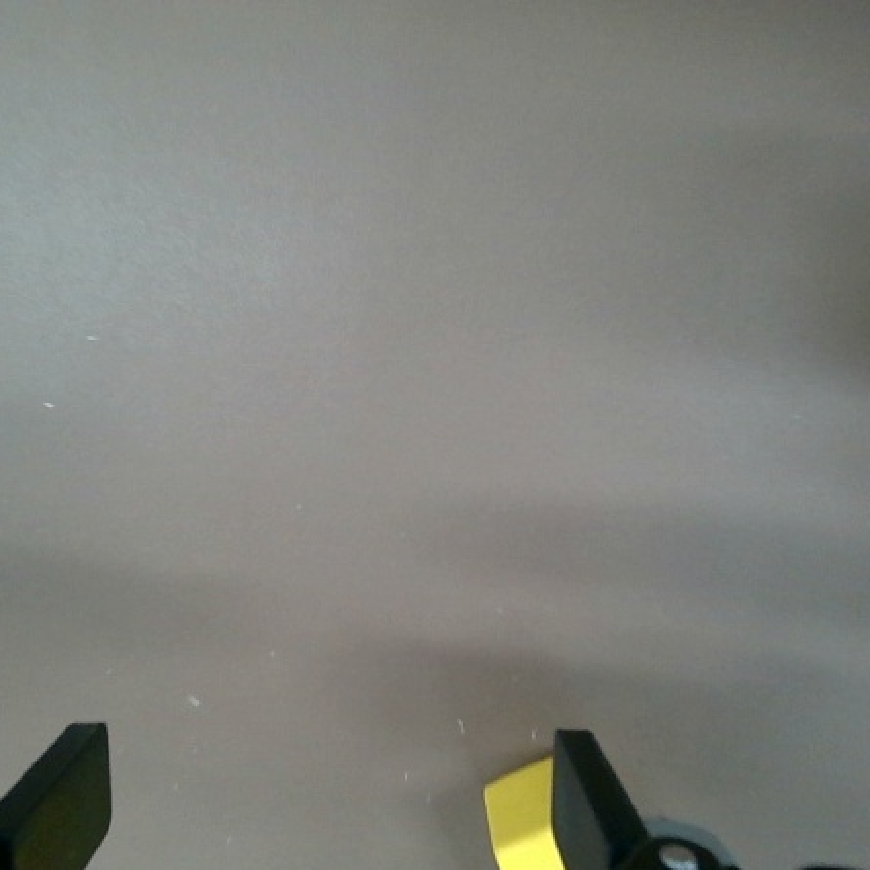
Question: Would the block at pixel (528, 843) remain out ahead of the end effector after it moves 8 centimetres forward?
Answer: Yes.

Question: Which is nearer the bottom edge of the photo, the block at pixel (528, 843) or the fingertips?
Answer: The block at pixel (528, 843) is nearer the bottom of the photo than the fingertips.

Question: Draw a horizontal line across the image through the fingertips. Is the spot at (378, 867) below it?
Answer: Yes.

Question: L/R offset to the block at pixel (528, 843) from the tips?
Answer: From here, 6.7 centimetres to the right.

